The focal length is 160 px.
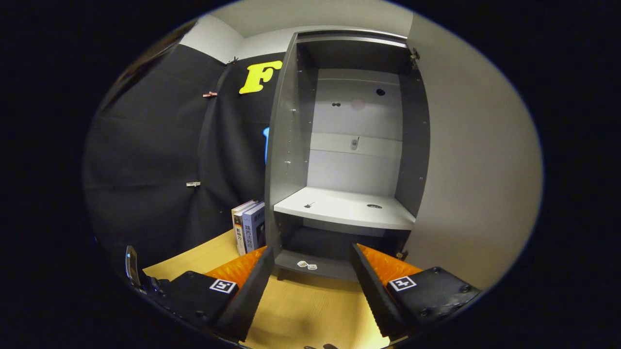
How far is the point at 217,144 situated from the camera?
2.596 feet

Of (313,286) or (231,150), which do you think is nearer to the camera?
(313,286)

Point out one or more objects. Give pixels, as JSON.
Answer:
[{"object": "door", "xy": [475, 169]}]

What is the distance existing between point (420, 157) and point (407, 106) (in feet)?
0.773

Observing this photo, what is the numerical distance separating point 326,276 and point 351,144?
492 millimetres

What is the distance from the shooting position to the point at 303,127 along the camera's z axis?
476 millimetres

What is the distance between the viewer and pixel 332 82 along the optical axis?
0.526 m

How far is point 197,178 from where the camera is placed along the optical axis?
0.770m

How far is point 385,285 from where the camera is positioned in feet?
0.222

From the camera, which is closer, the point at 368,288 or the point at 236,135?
the point at 368,288

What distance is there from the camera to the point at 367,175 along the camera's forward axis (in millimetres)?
540

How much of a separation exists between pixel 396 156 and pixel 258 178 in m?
0.647

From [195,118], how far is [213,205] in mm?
633

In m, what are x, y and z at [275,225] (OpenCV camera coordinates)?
(-0.093, 0.138, 0.374)

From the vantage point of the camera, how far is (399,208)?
39.2cm

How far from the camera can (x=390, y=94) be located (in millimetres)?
472

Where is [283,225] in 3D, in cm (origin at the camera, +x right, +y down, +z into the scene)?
(-8.2, 15.7, 42.9)

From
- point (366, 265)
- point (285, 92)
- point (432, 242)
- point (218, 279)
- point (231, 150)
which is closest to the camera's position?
point (218, 279)
